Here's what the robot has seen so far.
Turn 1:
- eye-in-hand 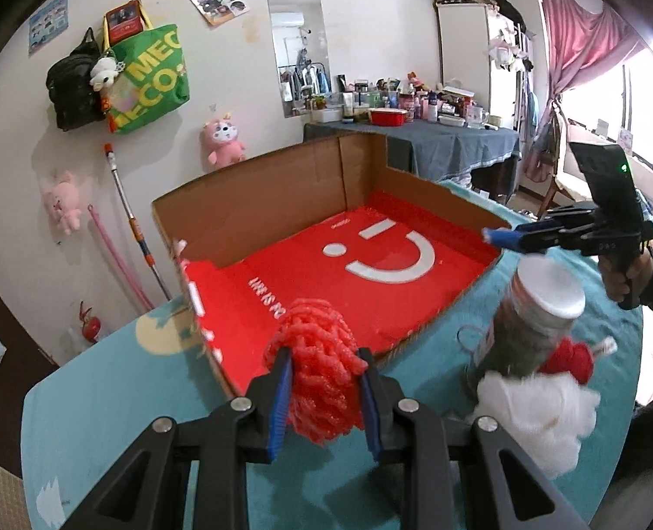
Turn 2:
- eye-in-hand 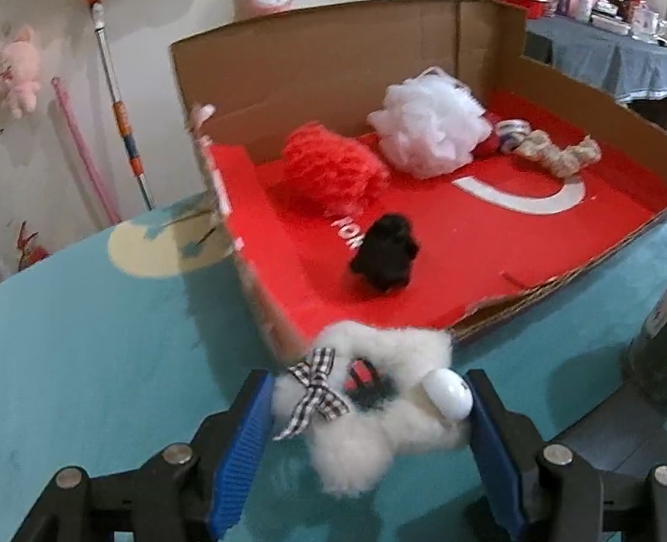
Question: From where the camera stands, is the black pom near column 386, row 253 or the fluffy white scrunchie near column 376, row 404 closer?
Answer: The fluffy white scrunchie

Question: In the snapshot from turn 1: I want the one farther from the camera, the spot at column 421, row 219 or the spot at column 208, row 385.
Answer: The spot at column 421, row 219

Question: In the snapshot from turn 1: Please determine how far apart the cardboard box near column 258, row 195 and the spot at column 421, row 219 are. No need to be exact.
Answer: 25 centimetres

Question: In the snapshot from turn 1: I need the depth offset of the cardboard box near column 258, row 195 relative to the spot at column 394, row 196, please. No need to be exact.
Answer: -9 centimetres

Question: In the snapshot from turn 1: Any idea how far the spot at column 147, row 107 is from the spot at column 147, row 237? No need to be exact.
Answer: 60 centimetres

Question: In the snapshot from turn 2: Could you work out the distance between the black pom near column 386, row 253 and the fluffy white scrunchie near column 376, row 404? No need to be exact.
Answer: 12 centimetres

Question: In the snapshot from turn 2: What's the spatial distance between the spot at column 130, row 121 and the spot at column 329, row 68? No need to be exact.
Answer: 98 centimetres

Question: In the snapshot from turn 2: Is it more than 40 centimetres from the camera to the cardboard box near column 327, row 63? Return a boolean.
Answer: False

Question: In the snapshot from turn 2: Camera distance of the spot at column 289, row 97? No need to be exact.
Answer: 33 centimetres

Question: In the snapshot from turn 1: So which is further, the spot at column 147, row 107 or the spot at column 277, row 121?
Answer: The spot at column 277, row 121

